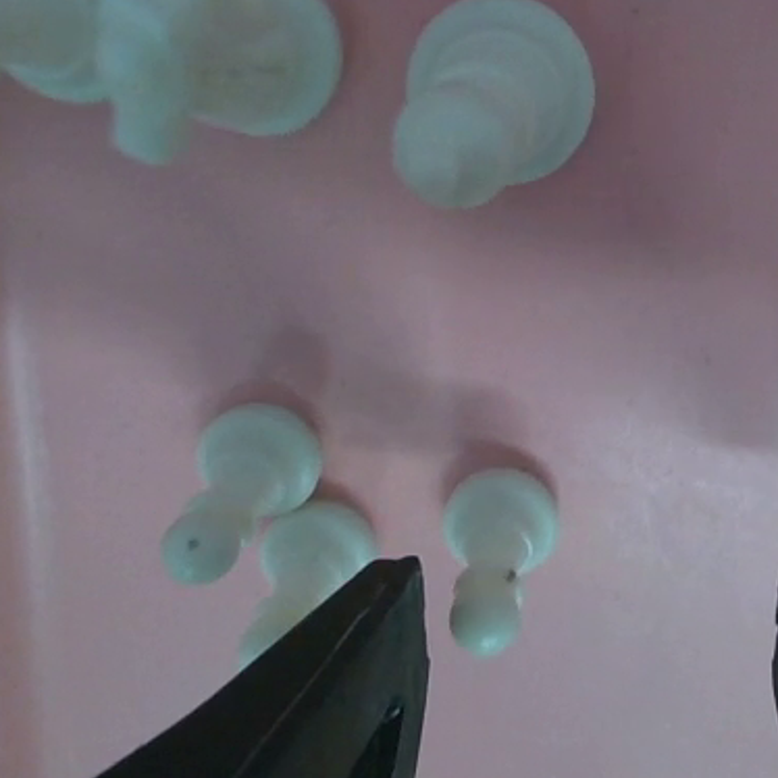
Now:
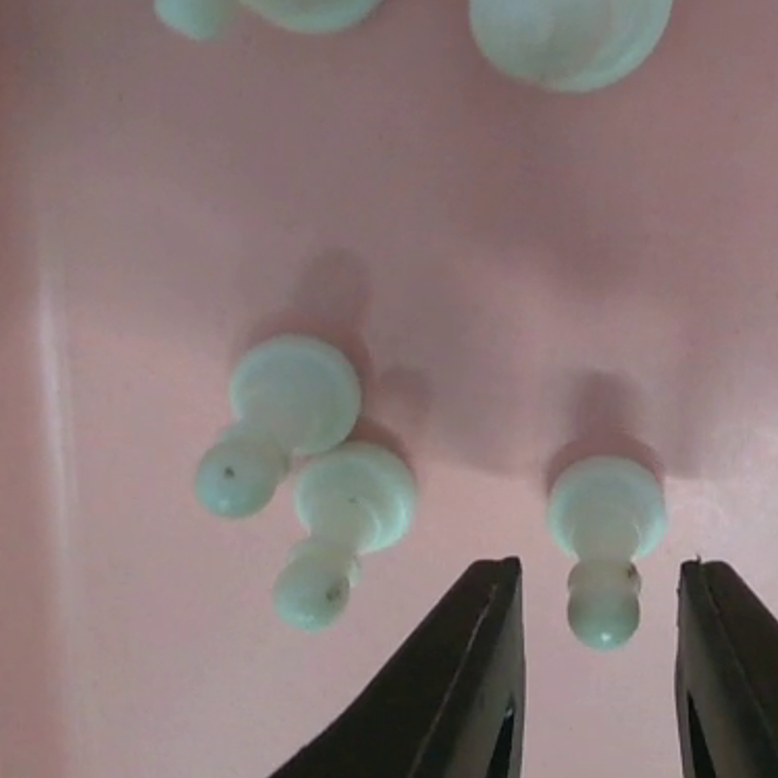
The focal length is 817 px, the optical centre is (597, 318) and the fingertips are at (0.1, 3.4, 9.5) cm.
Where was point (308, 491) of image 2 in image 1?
[273, 550]
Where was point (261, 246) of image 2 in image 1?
[223, 323]
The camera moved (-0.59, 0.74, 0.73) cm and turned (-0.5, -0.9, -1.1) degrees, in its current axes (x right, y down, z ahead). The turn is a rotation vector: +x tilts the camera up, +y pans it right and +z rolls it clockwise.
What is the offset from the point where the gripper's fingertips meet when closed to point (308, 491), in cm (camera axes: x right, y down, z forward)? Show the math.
In image 1: (273, 550)
Lens distortion: small
With the camera's turn undone = (273, 550) rotated by (0.5, 0.9, 1.1) degrees = (284, 535)
Shift in y = 535 - 491 = 44 px
Pixels from centre = 535 - 318 = 217 px
Depth = (focal length × move down - pixels from centre × move ahead) / shift = (817 × 0.74 - 217 × 0.73) / 44 = (604.58 - 158.41) / 44 = 446.17 / 44 = 10.1 cm
Right of the camera = (x - centre x) × depth / focal length = (308 - 597) × 10.1 / 817 = -3.6 cm
Down from the camera = (y - centre y) × depth / focal length = (491 - 318) × 10.1 / 817 = 2.1 cm
From the fingertips = (right, down, depth) - fingertips = (-3.6, 2.1, 10.1) - (0.1, 3.4, 9.5) = (-3.7, -1.3, 0.6) cm
Between the fingers? maybe
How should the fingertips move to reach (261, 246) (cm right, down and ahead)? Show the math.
In image 1: (223, 323)
Lens distortion: small
With the camera's turn undone = (223, 323) rotated by (0.5, 0.9, 1.1) degrees = (238, 309)
Shift in y = 309 - 246 = 63 px
Pixels from centre = 309 - 318 = -9 px
Depth = (focal length × move down - pixels from centre × move ahead) / shift = (817 × 0.74 - (-9) × 0.73) / 63 = (604.58 - (-6.57)) / 63 = 611.15 / 63 = 9.7 cm
Right of the camera = (x - centre x) × depth / focal length = (261 - 597) × 9.7 / 817 = -4.0 cm
Down from the camera = (y - centre y) × depth / focal length = (246 - 318) × 9.7 / 817 = -0.9 cm
From the fingertips = (right, down, depth) - fingertips = (-4.0, -0.9, 9.7) - (0.1, 3.4, 9.5) = (-4.1, -4.3, 0.2) cm
Between the fingers? no
